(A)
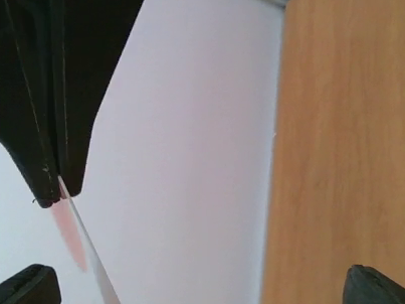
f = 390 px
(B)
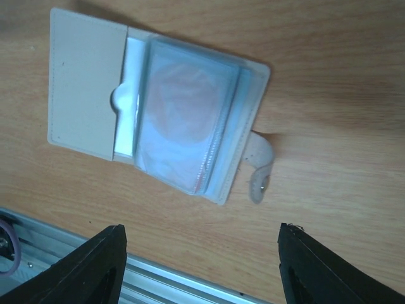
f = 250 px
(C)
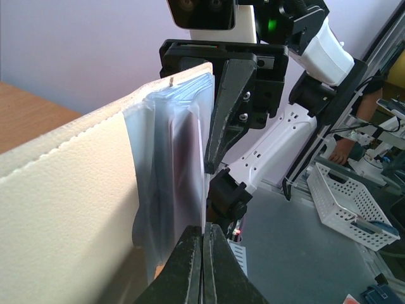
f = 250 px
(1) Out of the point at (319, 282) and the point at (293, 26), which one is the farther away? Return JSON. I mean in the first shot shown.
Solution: {"estimate": "point at (293, 26)"}
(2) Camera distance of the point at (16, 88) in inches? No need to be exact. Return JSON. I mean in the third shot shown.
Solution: {"estimate_in": 29}
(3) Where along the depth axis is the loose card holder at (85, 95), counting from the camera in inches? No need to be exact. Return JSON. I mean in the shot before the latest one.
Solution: {"estimate_in": 7}
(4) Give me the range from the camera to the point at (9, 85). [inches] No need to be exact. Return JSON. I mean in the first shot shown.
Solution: {"estimate_in": 3}
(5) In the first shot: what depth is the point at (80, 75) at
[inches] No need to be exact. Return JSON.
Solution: {"estimate_in": 3}
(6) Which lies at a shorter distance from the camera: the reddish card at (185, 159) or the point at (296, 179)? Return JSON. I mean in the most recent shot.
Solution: {"estimate": "reddish card at (185, 159)"}
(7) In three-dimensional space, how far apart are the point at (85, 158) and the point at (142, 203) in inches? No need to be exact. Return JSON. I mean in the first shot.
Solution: {"estimate_in": 18}
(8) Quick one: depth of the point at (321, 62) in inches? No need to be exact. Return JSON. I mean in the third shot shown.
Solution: {"estimate_in": 15}
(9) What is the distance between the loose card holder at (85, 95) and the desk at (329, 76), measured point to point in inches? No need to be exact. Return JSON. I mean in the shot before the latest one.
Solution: {"estimate_in": 7}
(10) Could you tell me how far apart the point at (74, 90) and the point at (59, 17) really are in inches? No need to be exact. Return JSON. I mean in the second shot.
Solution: {"estimate_in": 2}
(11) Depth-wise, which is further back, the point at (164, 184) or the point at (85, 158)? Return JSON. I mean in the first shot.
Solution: {"estimate": "point at (164, 184)"}
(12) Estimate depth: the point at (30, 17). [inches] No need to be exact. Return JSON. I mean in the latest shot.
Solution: {"estimate_in": 27}
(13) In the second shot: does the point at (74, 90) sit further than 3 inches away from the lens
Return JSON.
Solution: {"estimate": true}
